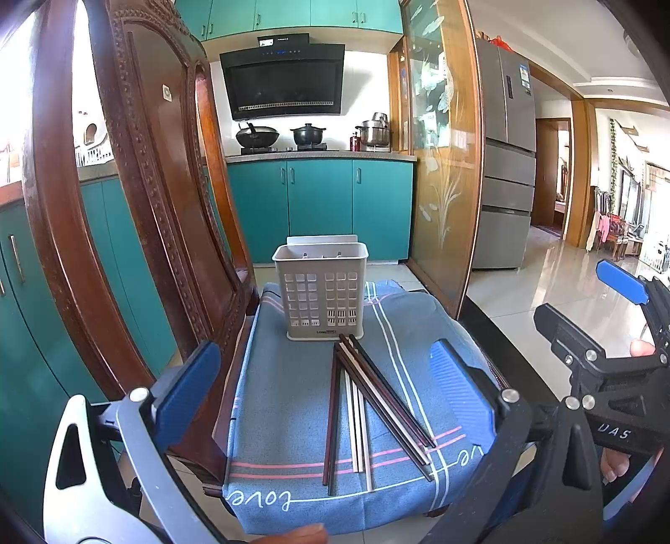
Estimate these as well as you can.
Compare the depth of the grey slotted utensil holder at (321, 291) and the blue striped cloth at (289, 402). Which is farther?
=> The grey slotted utensil holder.
Tell me how far it is between the blue striped cloth at (289, 402) and point (289, 480).
=> 11.7 centimetres.
Work out how far the grey slotted utensil holder at (321, 291) is from point (408, 293).
=> 21.4 centimetres.
